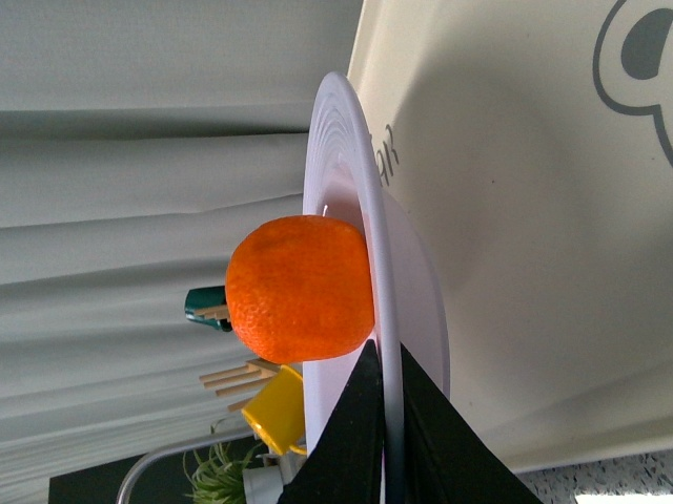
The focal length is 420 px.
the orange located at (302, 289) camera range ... 13.8cm.
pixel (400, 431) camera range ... 7.7cm.
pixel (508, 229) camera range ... 16.4cm.
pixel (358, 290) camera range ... 14.1cm.
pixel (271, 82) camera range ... 31.8cm.
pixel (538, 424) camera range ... 16.1cm.
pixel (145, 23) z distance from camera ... 26.1cm.
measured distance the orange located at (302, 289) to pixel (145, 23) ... 22.8cm.
